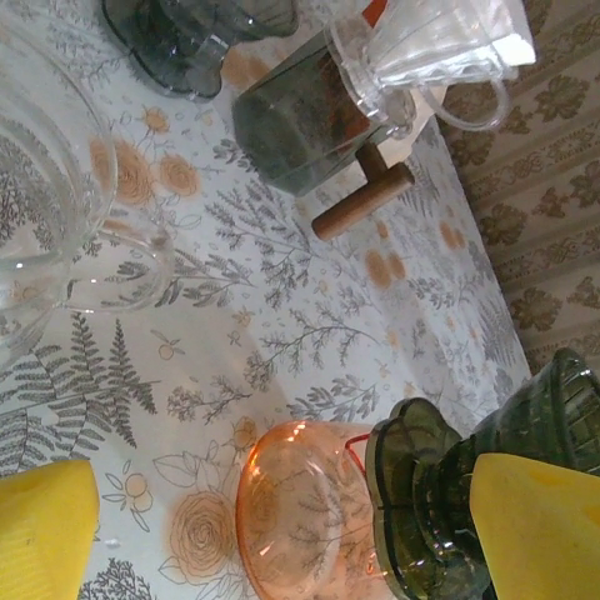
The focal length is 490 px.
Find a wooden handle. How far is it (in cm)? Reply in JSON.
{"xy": [376, 193], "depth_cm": 33.6}
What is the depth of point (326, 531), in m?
0.29
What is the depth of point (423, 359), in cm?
46.0
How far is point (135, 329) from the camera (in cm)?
24.5
